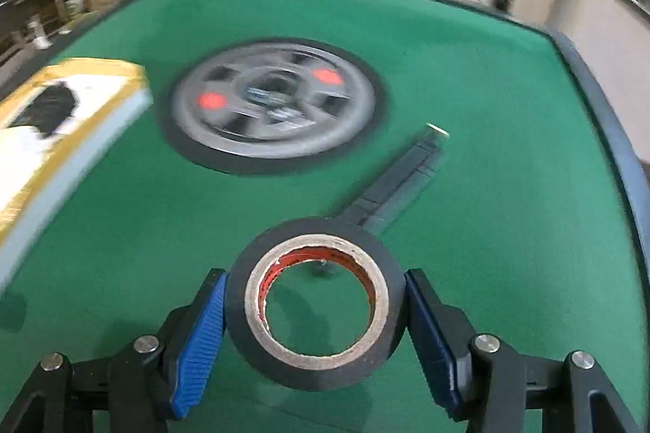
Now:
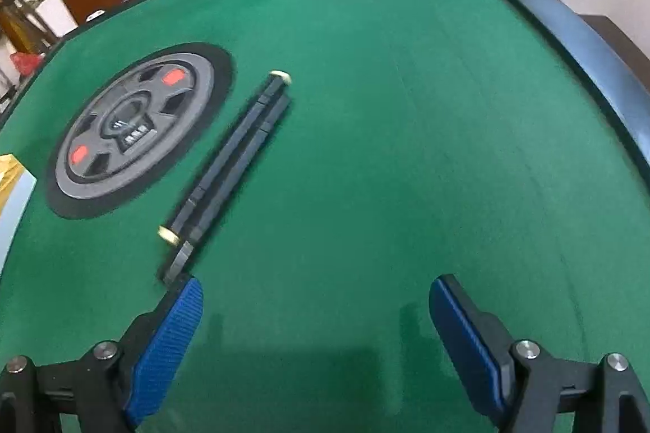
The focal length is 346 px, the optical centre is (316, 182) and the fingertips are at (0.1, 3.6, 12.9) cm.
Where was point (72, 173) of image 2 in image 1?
[199, 116]
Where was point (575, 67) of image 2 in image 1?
[629, 217]
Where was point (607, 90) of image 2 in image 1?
[644, 243]
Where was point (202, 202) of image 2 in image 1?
[367, 213]
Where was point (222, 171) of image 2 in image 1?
[388, 194]
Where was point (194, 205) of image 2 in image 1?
[365, 213]
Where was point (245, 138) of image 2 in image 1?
[409, 174]
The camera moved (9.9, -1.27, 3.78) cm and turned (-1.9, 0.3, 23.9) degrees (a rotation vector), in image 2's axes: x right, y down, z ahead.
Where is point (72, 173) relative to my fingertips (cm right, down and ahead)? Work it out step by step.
Match in image 1: (199, 116)
Lens distortion: too large to triangulate
Depth by eye ≈ 26.1 cm
Right of the camera ≈ -22.5 cm
Down from the camera ≈ -0.9 cm
From the fingertips = (right, down, depth) - fingertips = (-22.5, -0.9, 26.1) - (0.1, 3.6, 12.9) = (-22.6, -4.5, 13.2) cm
Would closing now pinch that exact spot? no
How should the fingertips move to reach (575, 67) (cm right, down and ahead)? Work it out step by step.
Match in image 1: (629, 217)
Lens distortion: too large to triangulate
Depth by eye ≈ 19.7 cm
Right of the camera ≈ 19.7 cm
Down from the camera ≈ -8.8 cm
From the fingertips = (right, down, depth) - fingertips = (19.7, -8.8, 19.7) - (0.1, 3.6, 12.9) = (19.6, -12.4, 6.8) cm
Would closing now pinch that exact spot? no
